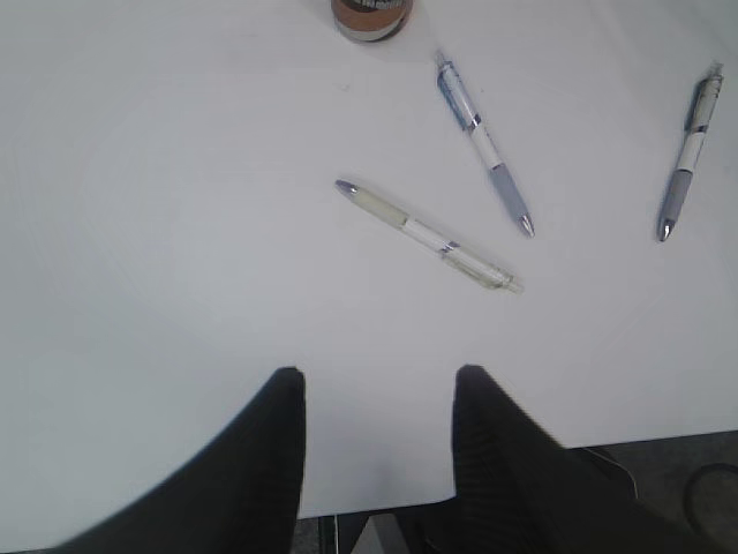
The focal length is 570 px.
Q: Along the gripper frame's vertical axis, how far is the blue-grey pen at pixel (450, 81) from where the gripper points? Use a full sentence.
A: The gripper's vertical error to the blue-grey pen at pixel (450, 81), expressed in its own frame, is 4.5 centimetres up.
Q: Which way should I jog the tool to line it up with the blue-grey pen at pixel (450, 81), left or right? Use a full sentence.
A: With respect to the fingers, the blue-grey pen at pixel (450, 81) is located on the right.
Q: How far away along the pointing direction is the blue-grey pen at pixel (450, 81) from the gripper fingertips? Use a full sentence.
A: The forward offset of the blue-grey pen at pixel (450, 81) from the gripper's fingertips along the approach axis is 31.7 centimetres.
